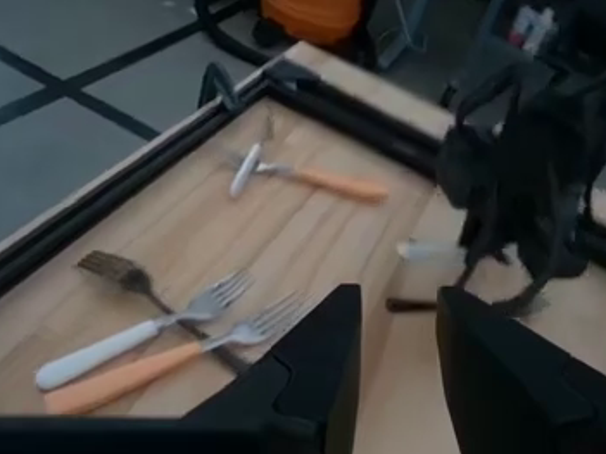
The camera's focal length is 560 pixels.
Prompt: Along the approach axis only, how far from the fingertips to the thin utensil @ (106, 264)?
Response: 0.318 m

Prompt: What lateral and vertical jog brings the TCP onto the line toward the orange handle @ (71, 401)?
Response: Left: 0.202 m and down: 0.186 m

Prompt: Estimate the left/right move needed to align the gripper with the thin utensil @ (106, 264).
Response: Left: 0.217 m

Prompt: How far forward of the tool tip is the orange handle @ (71, 401), along the tool axis?
Response: 0.210 m

